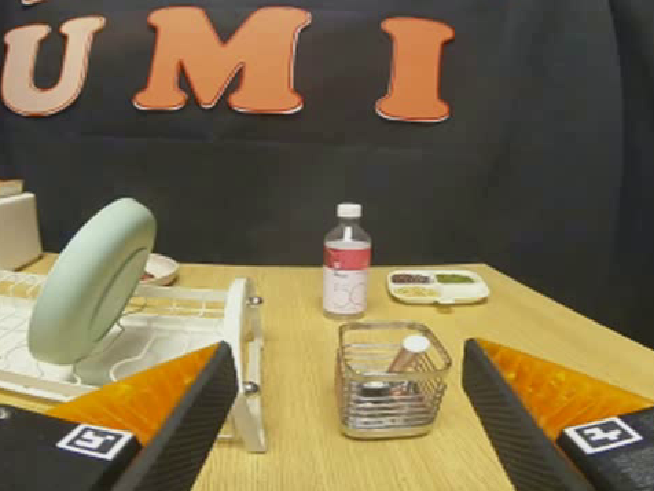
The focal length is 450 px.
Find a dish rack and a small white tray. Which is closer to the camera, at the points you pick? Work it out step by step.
Dish rack: pixel (191, 318), depth ~ 53.7 cm
Small white tray: pixel (436, 295), depth ~ 65.7 cm
Depths: 53.7 < 65.7
Closer: dish rack
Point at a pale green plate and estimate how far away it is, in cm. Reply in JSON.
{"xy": [94, 277], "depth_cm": 27.7}
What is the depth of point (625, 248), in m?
0.898
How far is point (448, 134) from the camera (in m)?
0.904
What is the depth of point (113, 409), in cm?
9.3
